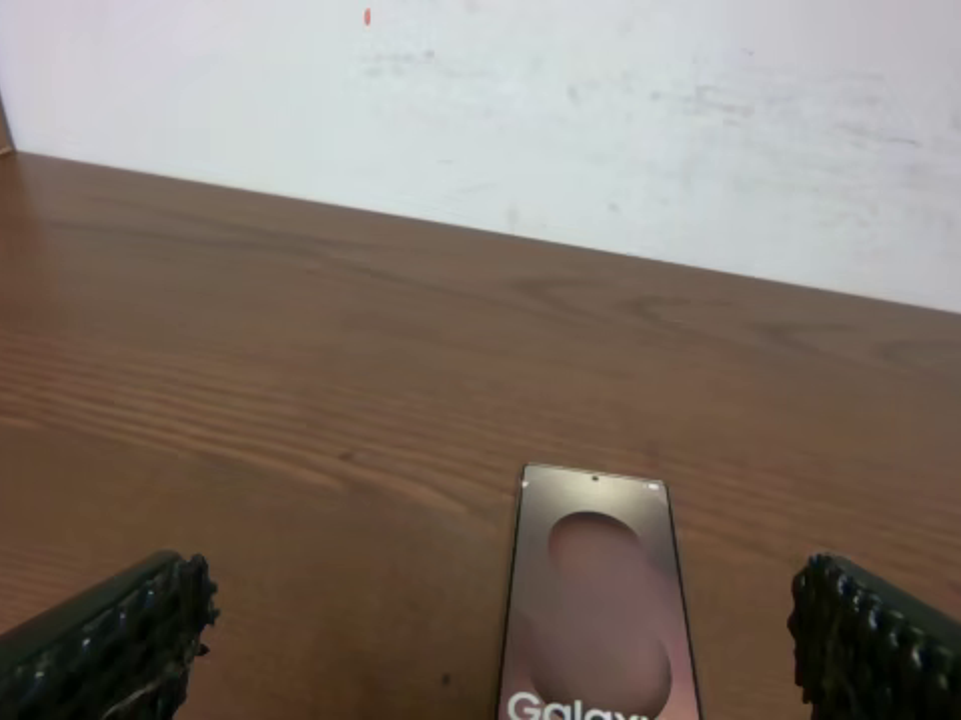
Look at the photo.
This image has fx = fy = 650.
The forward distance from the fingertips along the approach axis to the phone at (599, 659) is 104 mm.
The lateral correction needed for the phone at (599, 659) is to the right.
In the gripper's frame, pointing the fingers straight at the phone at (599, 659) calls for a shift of 38 mm right and 143 mm down.
